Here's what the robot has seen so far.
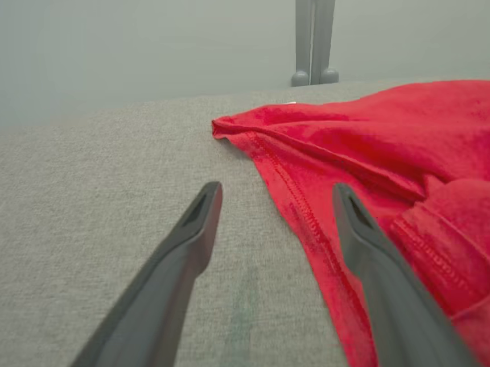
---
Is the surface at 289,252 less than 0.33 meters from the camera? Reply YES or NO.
YES
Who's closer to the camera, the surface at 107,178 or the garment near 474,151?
garment near 474,151
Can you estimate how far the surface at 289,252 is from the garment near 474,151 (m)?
0.129
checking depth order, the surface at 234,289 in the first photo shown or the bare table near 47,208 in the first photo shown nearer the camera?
surface at 234,289 in the first photo shown
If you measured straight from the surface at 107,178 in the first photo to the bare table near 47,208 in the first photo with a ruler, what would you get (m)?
0.043
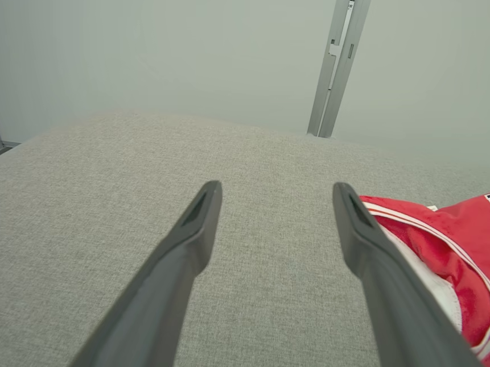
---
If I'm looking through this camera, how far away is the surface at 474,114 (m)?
0.715
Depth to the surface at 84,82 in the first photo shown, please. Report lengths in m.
0.594
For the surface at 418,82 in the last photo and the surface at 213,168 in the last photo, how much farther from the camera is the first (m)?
0.348
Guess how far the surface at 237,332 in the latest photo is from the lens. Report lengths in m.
0.194
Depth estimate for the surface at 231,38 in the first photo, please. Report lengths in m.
0.543
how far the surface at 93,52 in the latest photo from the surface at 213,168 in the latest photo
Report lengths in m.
0.656
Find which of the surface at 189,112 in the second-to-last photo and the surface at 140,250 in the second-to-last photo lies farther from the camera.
surface at 189,112 in the second-to-last photo
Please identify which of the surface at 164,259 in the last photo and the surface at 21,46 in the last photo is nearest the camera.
surface at 164,259 in the last photo
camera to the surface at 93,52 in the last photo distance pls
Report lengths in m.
0.767
